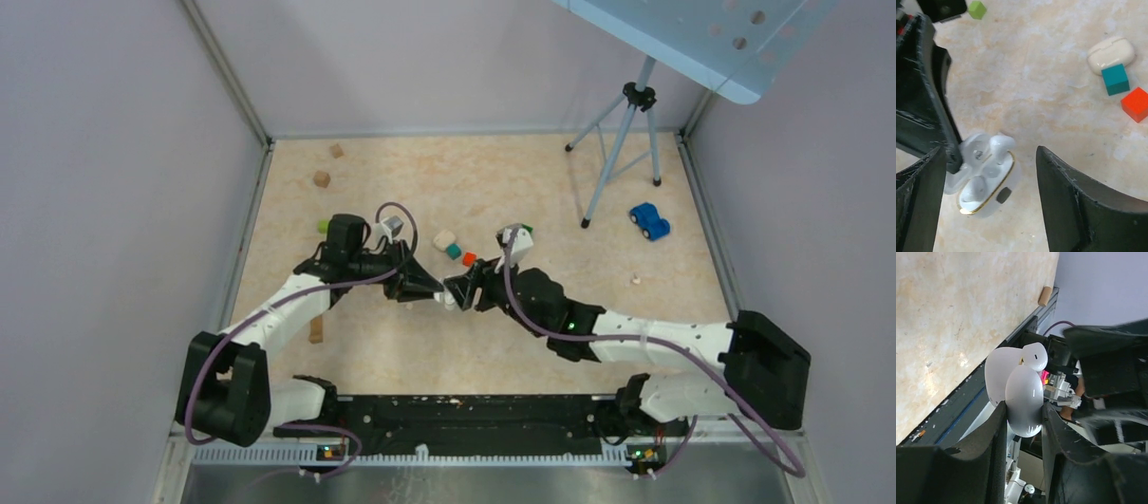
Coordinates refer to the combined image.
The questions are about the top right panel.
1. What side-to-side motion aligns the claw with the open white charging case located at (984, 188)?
Left 0.2 inches
